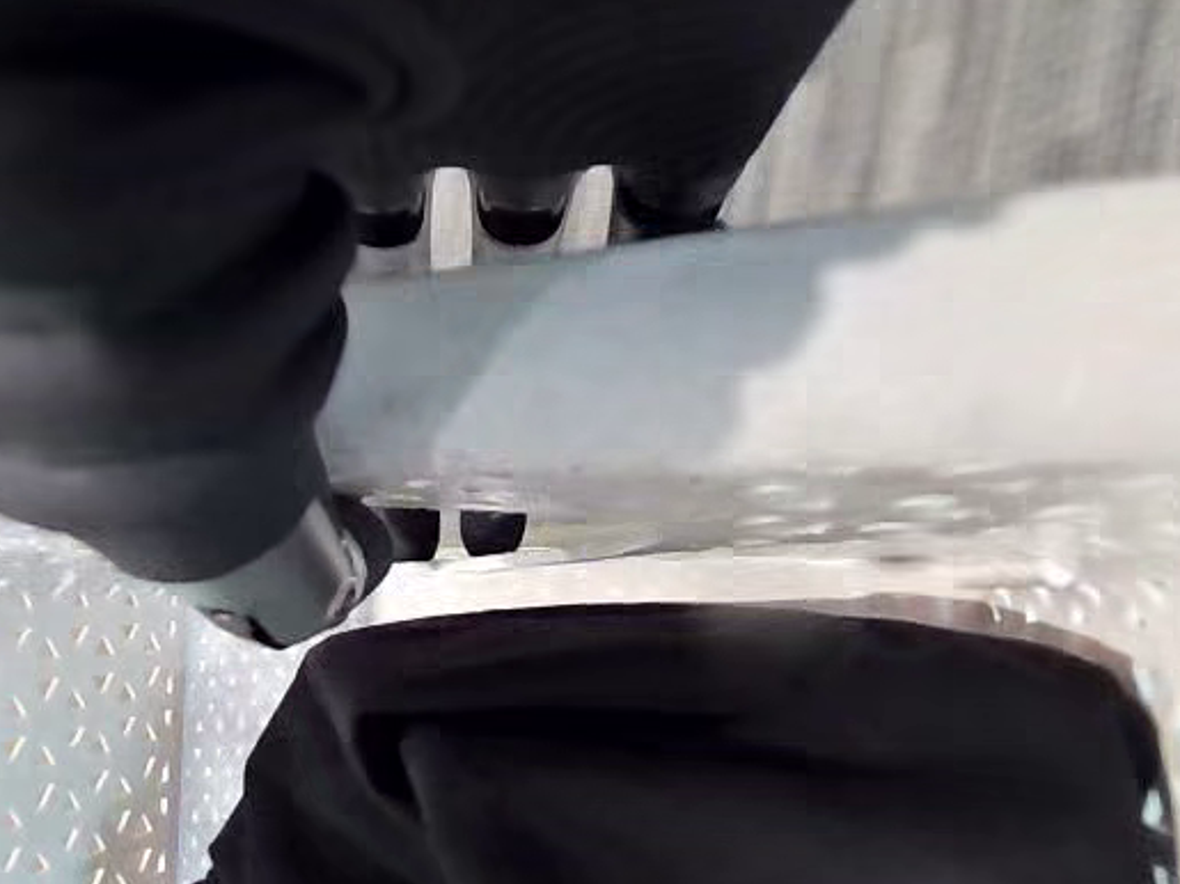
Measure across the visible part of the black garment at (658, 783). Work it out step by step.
True span ≈ 19.0 cm
Edge pixels: (244, 783), (1167, 783)
Span in pixels = 1167 - 244 = 923 px
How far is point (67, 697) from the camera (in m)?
0.241
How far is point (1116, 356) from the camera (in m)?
0.073
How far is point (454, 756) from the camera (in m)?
0.131
